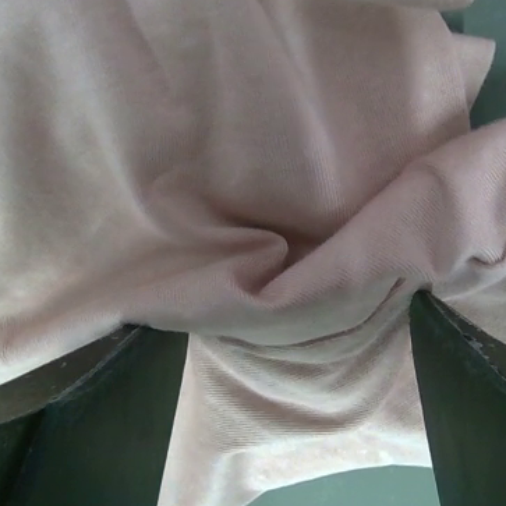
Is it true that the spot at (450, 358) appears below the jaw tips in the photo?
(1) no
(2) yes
2
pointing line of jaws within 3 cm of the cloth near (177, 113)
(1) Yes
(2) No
2
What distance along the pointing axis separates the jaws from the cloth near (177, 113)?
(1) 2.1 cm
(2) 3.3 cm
1
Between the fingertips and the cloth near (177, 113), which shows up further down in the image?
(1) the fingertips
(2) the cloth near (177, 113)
1
